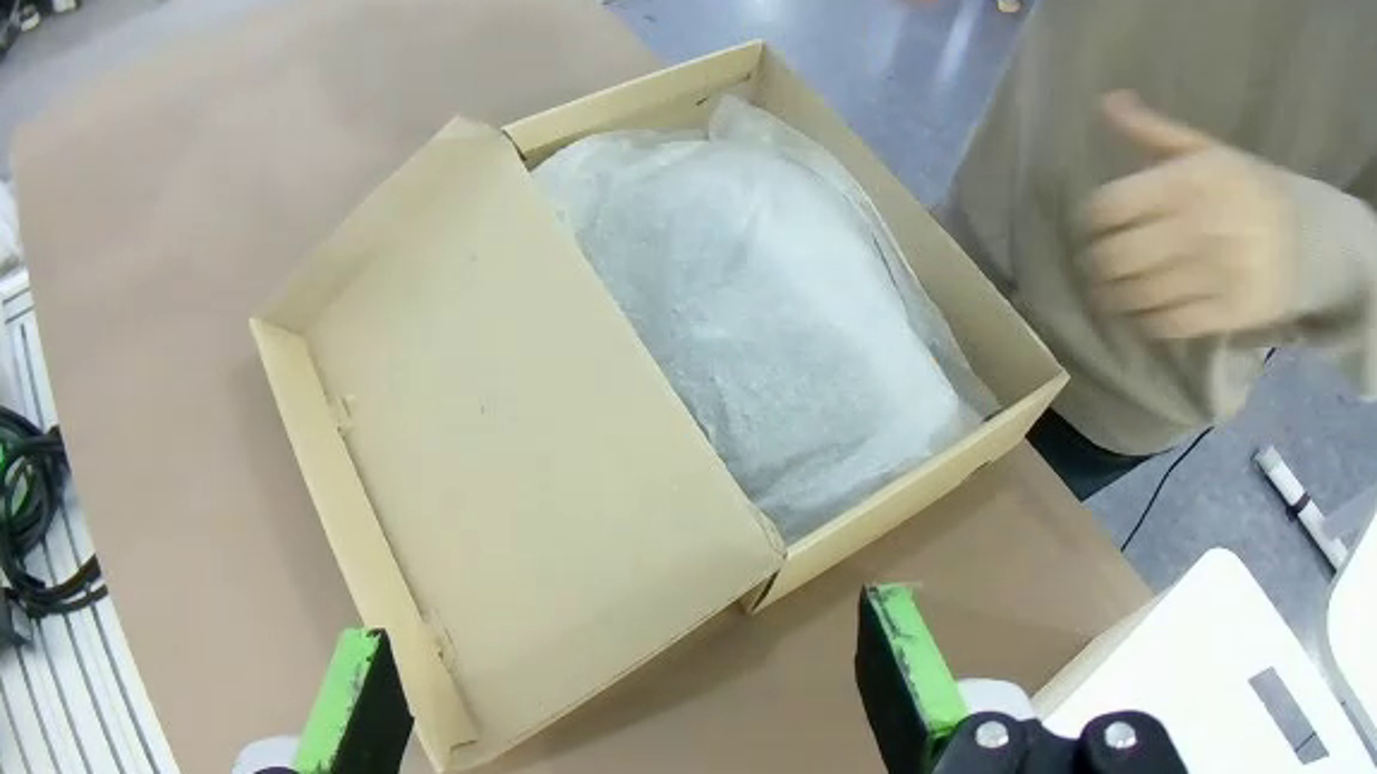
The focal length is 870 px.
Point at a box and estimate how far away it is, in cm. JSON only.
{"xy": [532, 511], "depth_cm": 47.9}
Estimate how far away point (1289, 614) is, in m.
1.30
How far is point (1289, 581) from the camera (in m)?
1.34
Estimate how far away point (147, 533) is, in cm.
52.2
